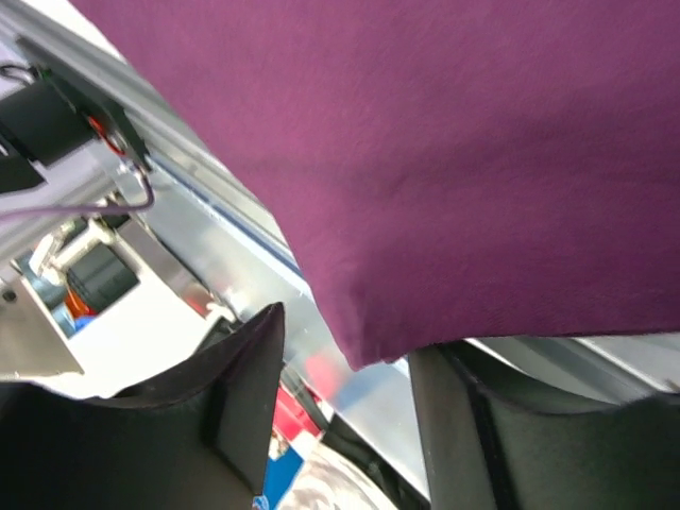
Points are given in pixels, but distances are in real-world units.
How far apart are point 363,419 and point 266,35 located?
476mm

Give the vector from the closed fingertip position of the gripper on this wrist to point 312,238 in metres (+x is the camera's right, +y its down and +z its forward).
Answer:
(-0.014, -0.028, 0.032)

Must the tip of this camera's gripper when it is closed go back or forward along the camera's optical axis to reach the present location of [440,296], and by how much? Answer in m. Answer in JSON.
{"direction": "back", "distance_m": 0.020}

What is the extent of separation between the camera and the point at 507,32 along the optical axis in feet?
0.221

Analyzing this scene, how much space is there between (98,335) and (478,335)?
2.934 meters

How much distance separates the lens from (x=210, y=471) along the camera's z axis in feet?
0.228

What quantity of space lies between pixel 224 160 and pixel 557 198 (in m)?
0.165

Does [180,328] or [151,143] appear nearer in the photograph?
[151,143]

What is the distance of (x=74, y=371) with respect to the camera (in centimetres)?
87.5

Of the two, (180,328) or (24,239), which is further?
(180,328)

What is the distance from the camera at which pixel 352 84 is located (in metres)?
0.103

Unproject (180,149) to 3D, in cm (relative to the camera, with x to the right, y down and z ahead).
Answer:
(-11.3, -7.5, 27.9)

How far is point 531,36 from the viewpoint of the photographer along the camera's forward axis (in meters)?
0.065

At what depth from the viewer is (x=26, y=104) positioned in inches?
13.25

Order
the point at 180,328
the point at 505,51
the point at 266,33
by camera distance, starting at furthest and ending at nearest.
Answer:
the point at 180,328 > the point at 266,33 > the point at 505,51

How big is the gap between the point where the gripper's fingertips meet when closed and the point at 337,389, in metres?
0.371

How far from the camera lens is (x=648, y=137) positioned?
63 mm

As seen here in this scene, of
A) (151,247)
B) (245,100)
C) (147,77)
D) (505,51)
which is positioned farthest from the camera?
(151,247)

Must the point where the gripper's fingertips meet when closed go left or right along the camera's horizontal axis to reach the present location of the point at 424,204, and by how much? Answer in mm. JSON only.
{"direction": "right", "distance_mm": 22}

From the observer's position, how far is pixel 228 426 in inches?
3.12

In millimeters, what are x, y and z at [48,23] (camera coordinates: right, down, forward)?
(-234, -186, 323)

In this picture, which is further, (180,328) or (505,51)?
(180,328)

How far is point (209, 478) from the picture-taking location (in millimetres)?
69

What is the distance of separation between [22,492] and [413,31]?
0.289ft

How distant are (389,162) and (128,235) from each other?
0.862 m

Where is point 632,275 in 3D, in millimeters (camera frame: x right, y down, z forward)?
(57, 3, 84)

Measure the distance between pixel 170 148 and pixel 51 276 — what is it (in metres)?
1.369
